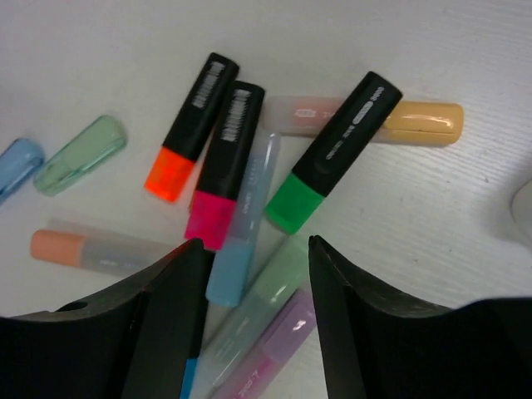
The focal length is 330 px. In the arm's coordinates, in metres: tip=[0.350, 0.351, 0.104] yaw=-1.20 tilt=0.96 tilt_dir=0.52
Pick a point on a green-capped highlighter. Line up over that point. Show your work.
Green-capped highlighter: at (332, 153)
Where the gripper would land: (282, 238)
Offset right in the picture ≈ 0.034 m
Offset up in the picture ≈ 0.049 m
Picture right, in the arm's axes = (cos(yaw), sin(yaw)) = (cos(-1.20), sin(-1.20)) = (0.362, -0.932)
Picture up, in the arm's axes = (-sin(yaw), cos(yaw)) = (0.932, 0.362)
Move = offset right · picture right + offset up · picture up = 0.034 · (0.362, -0.932) + 0.049 · (0.932, 0.362) = (0.058, -0.014) m
Goal = tip + move = (0.350, 0.351) + (0.058, -0.014) = (0.408, 0.337) m
Distance to move = √(0.058² + (-0.014)²) = 0.060 m
Lined up to begin with (within 0.02 m)? 0.060 ≥ 0.02, so no
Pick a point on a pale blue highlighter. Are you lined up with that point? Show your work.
Pale blue highlighter: at (245, 224)
Where the gripper would land: (282, 238)
Offset right in the picture ≈ -0.022 m
Offset up in the picture ≈ 0.009 m
Picture right, in the arm's axes = (cos(yaw), sin(yaw)) = (cos(-1.20), sin(-1.20)) = (0.362, -0.932)
Picture up, in the arm's axes = (-sin(yaw), cos(yaw)) = (0.932, 0.362)
Move = offset right · picture right + offset up · picture up = -0.022 · (0.362, -0.932) + 0.009 · (0.932, 0.362) = (0.000, 0.024) m
Goal = tip + move = (0.350, 0.351) + (0.000, 0.024) = (0.350, 0.375) m
Distance to move = √(0.000² + 0.024²) = 0.024 m
Lined up (within 0.02 m)? 0.024 ≥ 0.02, so no
